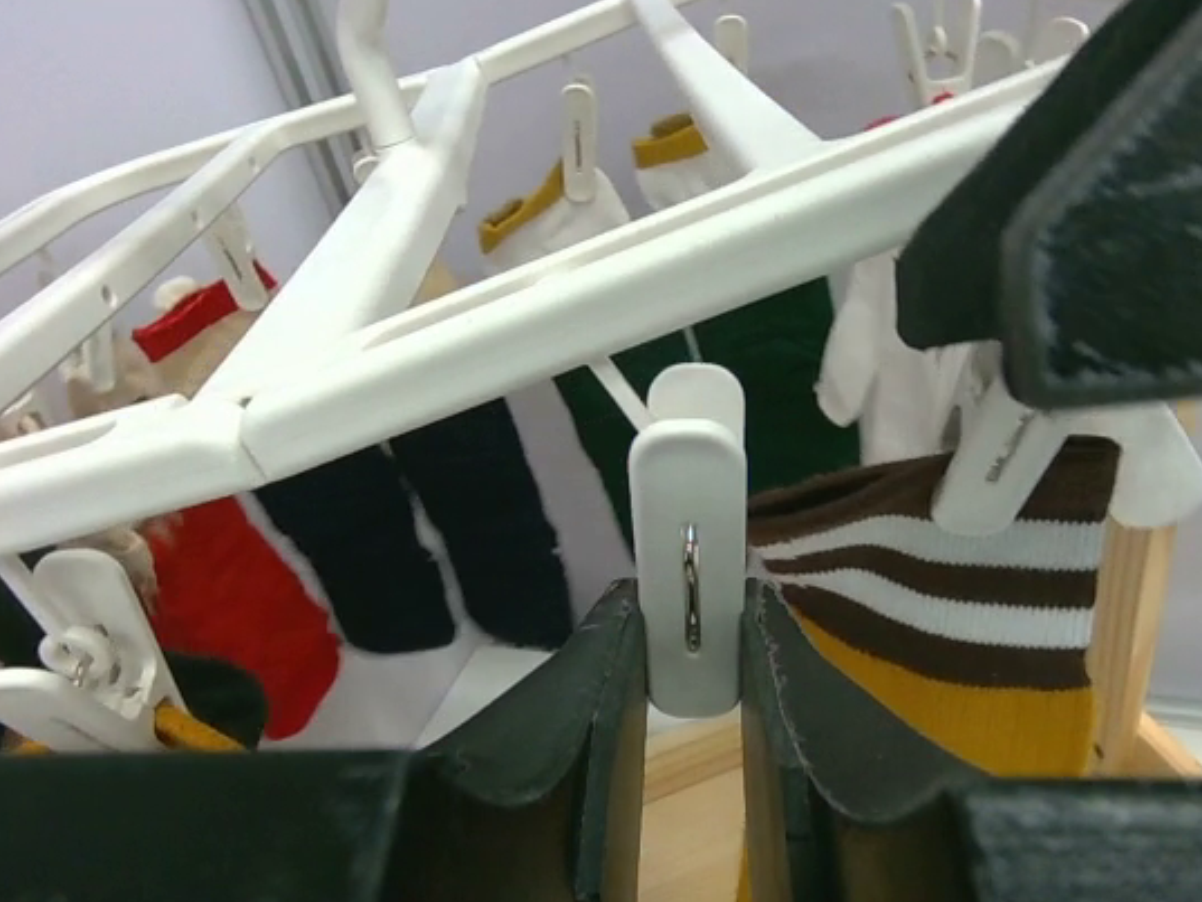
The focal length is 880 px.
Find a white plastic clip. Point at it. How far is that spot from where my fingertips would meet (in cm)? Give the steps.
Where the fingertips would meet: pixel (693, 604), depth ~ 14.9 cm
White plastic clip: pixel (692, 511), depth ~ 11.1 cm
Ahead = object depth - fingertip depth = 11.1 - 14.9 = -3.8 cm
Right of the fingertips ~ 0.0 cm
Down from the fingertips ~ -1.7 cm
Distance = sqrt(ahead**2 + right**2 + down**2) = sqrt((-3.8)**2 + 0.0**2 + (-1.7)**2) = 4.2 cm
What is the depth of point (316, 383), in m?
0.119
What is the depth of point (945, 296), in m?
0.087
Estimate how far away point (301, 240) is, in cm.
57.8
